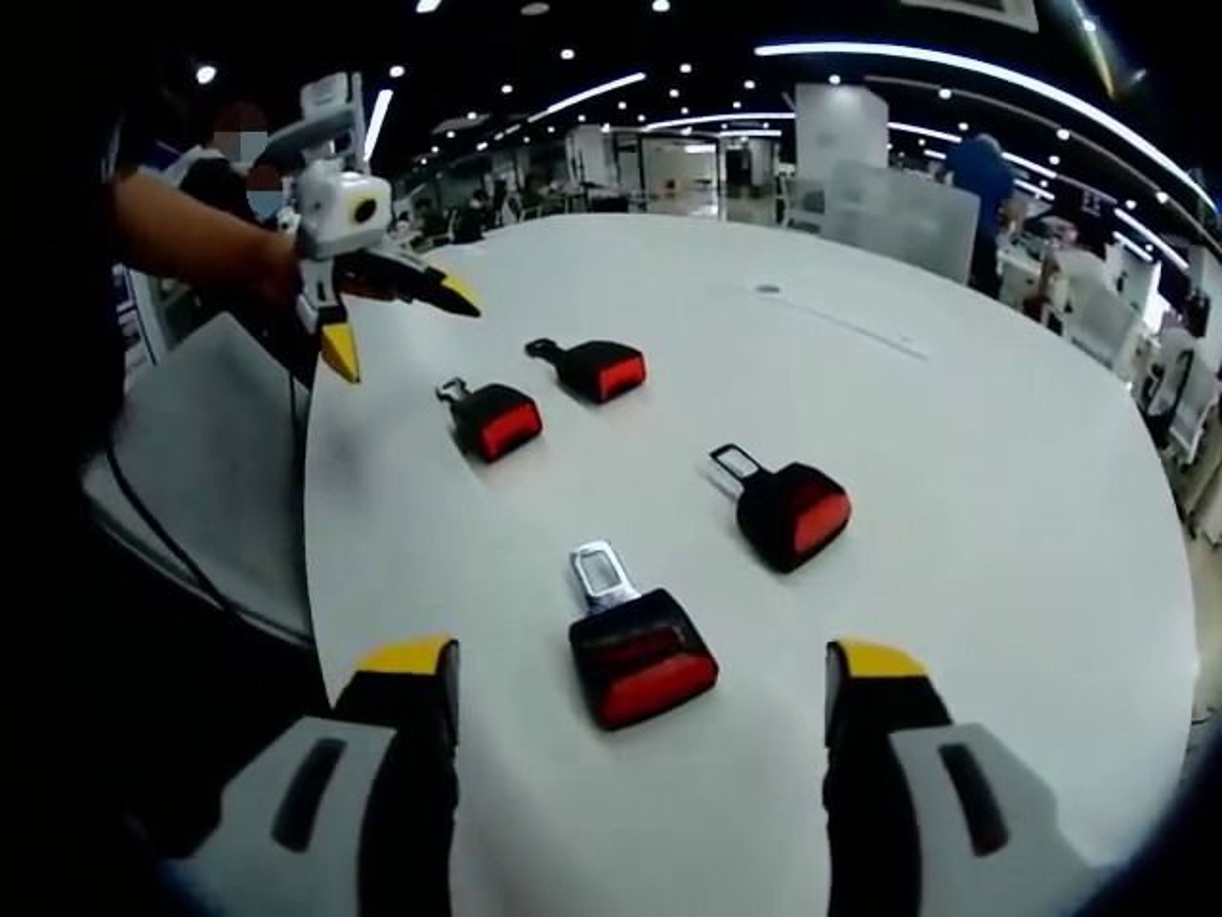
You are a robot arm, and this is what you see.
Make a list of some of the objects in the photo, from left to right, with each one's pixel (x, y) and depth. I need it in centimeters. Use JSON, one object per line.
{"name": "black red seatbelt buckle", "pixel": [491, 421], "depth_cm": 25.7}
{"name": "black red seatbelt buckle", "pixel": [598, 371], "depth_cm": 29.4}
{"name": "black red seatbelt buckle", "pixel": [636, 656], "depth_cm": 13.8}
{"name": "black red seatbelt buckle", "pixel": [789, 514], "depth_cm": 17.8}
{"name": "white chair", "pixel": [904, 216], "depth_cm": 71.1}

